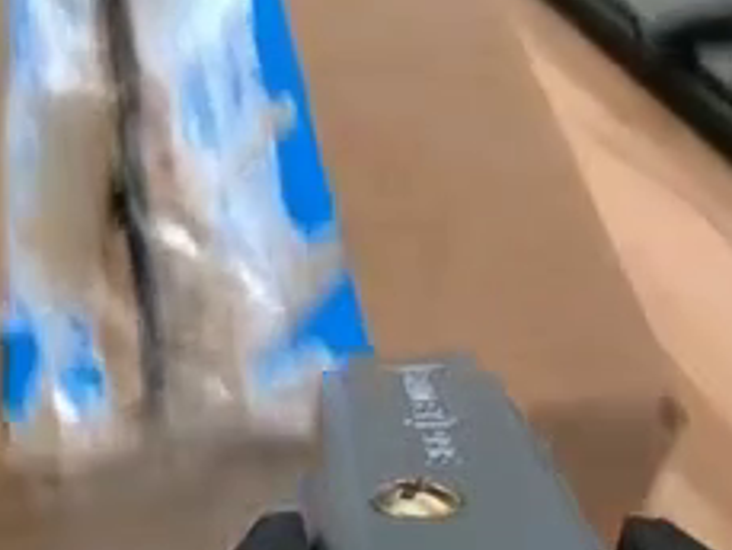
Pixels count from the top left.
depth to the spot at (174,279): 23 centimetres
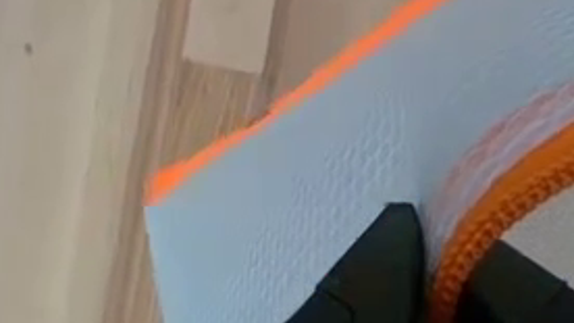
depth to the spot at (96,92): 36 centimetres
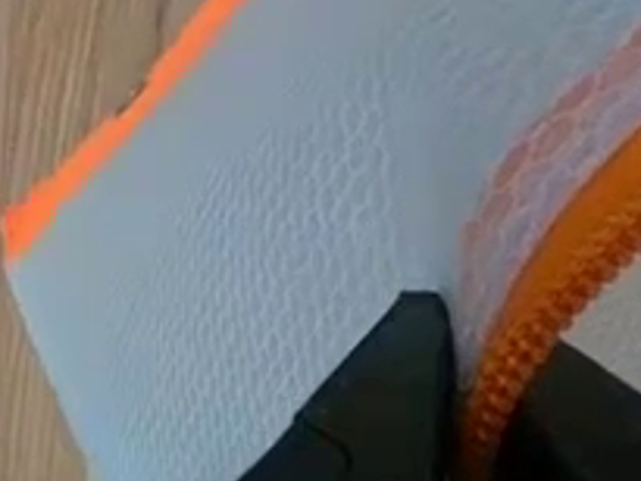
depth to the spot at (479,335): 9 centimetres
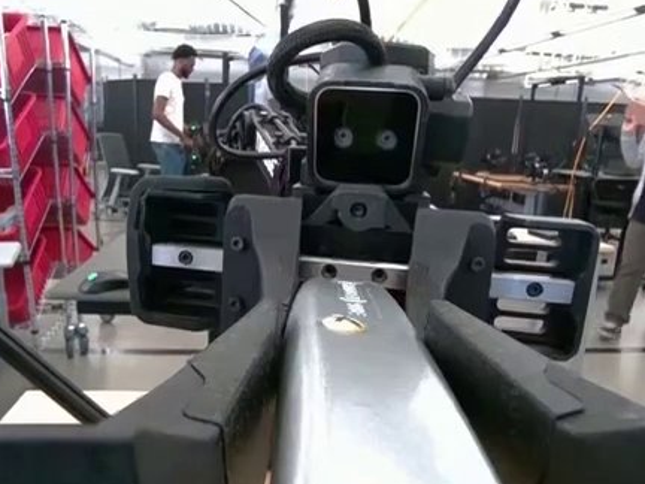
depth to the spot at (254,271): 17 centimetres
